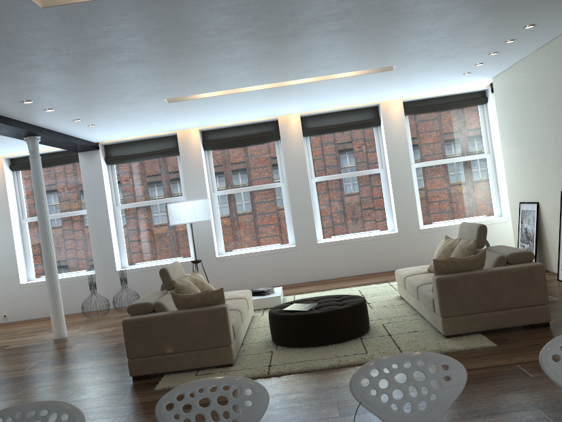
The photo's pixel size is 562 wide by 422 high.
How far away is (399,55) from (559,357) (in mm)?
3898

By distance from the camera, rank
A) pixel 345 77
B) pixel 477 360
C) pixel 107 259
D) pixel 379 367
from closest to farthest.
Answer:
pixel 379 367 → pixel 477 360 → pixel 345 77 → pixel 107 259

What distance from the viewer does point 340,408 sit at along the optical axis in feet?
13.7

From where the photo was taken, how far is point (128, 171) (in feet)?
37.0

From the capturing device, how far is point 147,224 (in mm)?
11240

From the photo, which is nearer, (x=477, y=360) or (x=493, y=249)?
(x=477, y=360)

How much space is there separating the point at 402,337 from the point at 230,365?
168cm

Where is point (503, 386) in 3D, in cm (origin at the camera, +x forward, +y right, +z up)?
(419, 154, -121)

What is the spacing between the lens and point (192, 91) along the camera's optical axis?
294 inches

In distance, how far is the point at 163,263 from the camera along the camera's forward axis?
11056mm

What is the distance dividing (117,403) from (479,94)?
8.60 m

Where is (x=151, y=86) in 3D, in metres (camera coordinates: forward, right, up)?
(6.86, -1.48, 1.42)

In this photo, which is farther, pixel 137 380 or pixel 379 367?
pixel 137 380

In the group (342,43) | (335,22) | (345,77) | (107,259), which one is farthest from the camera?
(107,259)

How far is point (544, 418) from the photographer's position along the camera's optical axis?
3.56 metres

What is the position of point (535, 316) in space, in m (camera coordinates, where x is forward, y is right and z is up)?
(5.54, 2.33, -0.97)

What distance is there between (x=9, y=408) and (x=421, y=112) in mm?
9730

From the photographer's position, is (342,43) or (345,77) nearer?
(342,43)

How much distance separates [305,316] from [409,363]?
125 cm

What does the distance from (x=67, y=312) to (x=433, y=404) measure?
32.4ft

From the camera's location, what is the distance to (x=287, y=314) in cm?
609

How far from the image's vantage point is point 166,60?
5866mm

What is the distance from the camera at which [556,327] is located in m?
5.53
